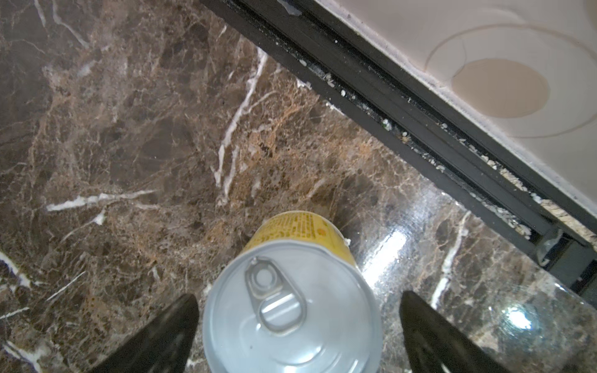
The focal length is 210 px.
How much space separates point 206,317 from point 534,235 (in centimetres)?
23.5

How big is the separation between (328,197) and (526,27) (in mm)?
136

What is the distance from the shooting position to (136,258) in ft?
0.506

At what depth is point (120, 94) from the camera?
0.147 metres

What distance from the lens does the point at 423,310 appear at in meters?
0.078

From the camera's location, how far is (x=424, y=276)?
14.4cm

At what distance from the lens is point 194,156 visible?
0.147 m

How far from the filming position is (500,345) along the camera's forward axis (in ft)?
0.475

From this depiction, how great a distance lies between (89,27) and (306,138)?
0.551ft

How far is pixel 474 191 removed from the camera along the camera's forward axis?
0.165 metres

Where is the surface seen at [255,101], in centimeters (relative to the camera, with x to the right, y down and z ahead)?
(-2.9, -5.3, 14.2)

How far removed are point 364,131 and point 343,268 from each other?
89 millimetres

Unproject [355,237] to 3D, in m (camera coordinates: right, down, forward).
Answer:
(0.040, 0.034, 0.145)

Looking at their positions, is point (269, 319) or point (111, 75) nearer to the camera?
point (269, 319)

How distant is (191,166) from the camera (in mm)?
148

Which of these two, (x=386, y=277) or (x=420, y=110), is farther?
(x=420, y=110)

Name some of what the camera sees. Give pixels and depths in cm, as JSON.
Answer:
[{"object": "yellow can", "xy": [290, 323], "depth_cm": 9.0}]
